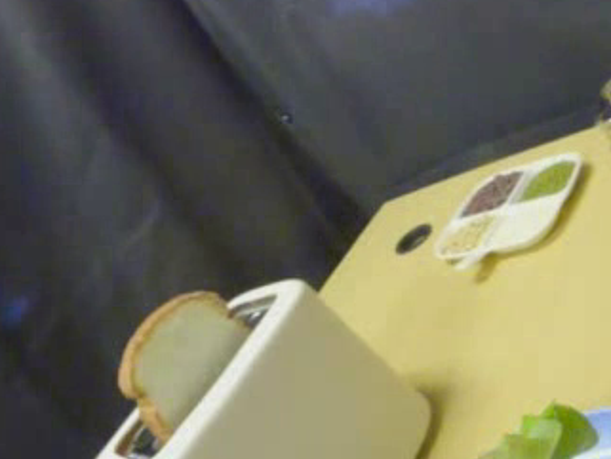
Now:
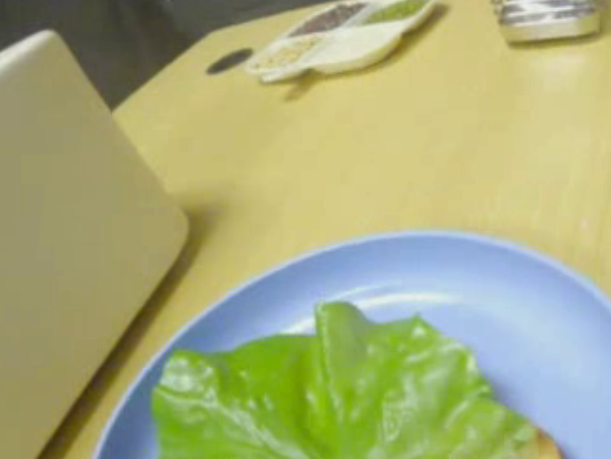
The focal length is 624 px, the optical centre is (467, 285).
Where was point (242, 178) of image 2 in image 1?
[460, 359]
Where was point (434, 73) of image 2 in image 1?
[592, 243]
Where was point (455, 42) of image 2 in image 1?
[604, 208]
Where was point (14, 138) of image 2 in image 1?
[290, 364]
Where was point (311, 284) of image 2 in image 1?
hidden
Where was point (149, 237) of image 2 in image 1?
[402, 416]
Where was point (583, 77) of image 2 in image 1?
out of view
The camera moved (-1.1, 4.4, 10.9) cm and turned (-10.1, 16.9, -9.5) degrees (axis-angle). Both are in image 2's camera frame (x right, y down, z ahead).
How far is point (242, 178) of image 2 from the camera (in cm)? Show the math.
In image 1: (460, 359)
Lens distortion: too large to triangulate
Depth ≈ 41.4 cm
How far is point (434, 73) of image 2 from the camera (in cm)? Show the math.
In image 1: (592, 243)
Lens distortion: too large to triangulate
Depth ≈ 44.9 cm
